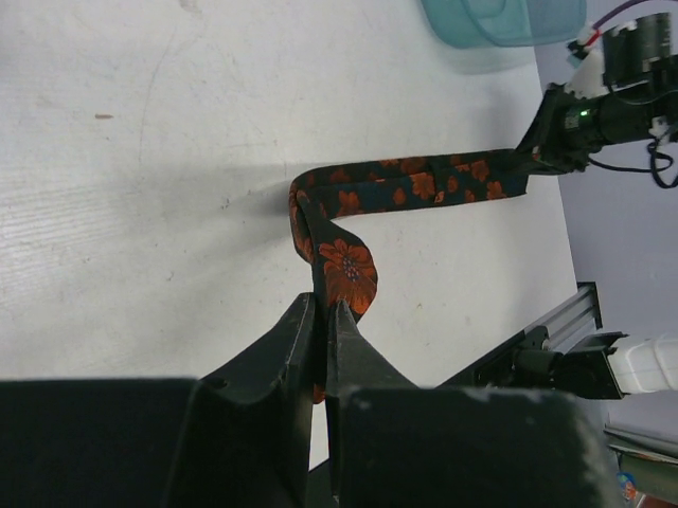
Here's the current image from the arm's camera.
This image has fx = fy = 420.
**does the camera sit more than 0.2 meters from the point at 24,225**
Yes.

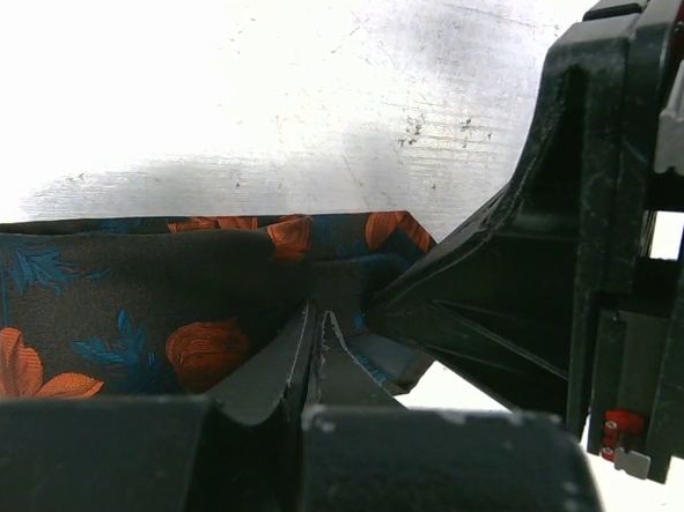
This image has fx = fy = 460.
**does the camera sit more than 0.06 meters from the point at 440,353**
Yes.

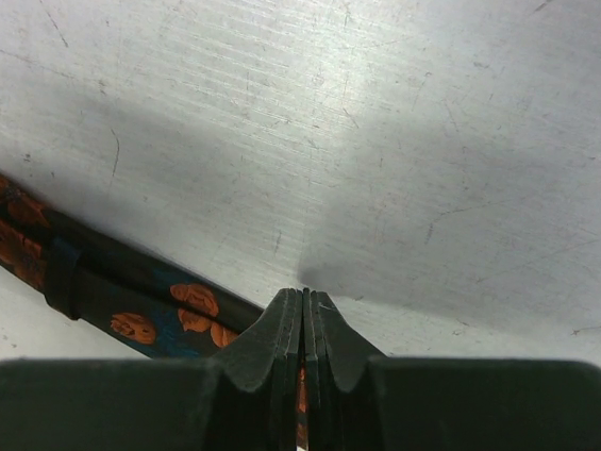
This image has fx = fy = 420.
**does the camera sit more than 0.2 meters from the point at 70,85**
No.

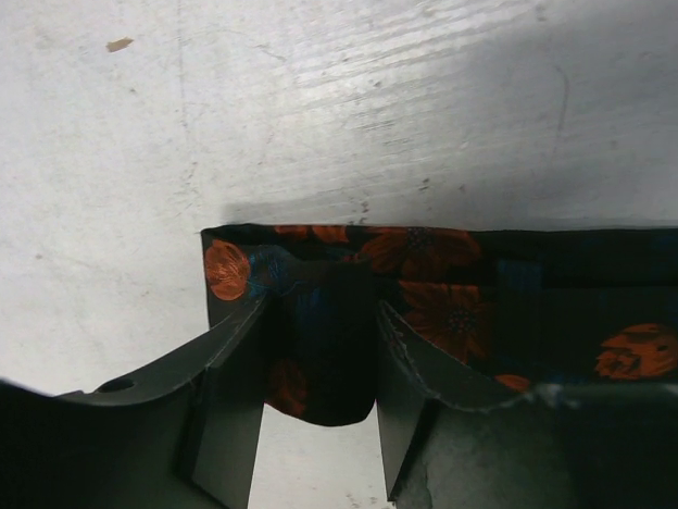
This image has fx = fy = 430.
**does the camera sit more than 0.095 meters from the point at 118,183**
Yes.

